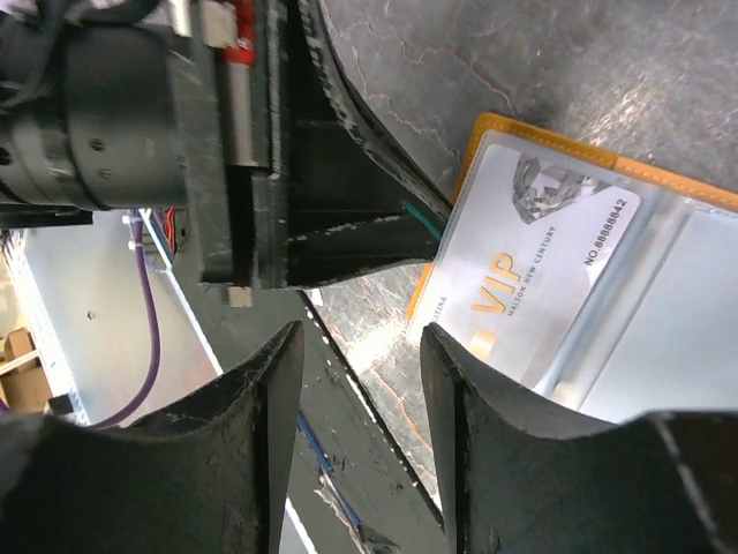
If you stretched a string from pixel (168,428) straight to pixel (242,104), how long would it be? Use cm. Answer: 8.2
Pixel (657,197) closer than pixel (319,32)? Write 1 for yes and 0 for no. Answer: 0
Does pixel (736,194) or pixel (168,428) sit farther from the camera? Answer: pixel (736,194)
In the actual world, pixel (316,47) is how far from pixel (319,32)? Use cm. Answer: 0.4
